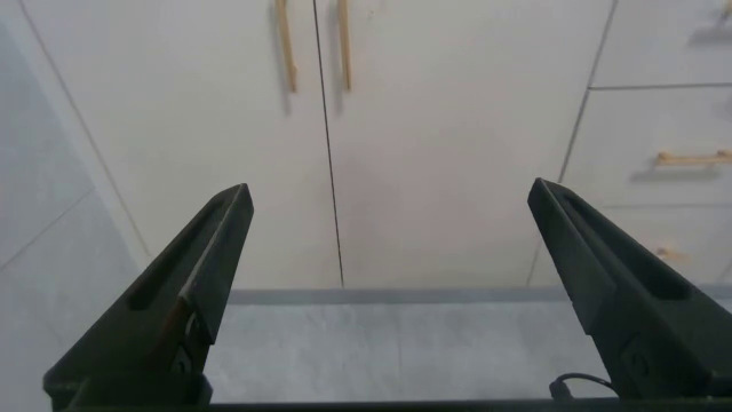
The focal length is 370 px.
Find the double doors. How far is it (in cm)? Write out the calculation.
Location: (458, 149)
Edges: (95, 144), (569, 144)
Apparent span = 569 - 95 = 474 px
True span ~ 82.4 cm
Distance from the camera = focal length * true span / apparent span = 370 * 82.4 / 474 = 64.3 cm
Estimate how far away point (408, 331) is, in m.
0.907
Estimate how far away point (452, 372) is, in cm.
81.6
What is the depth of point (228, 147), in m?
0.645
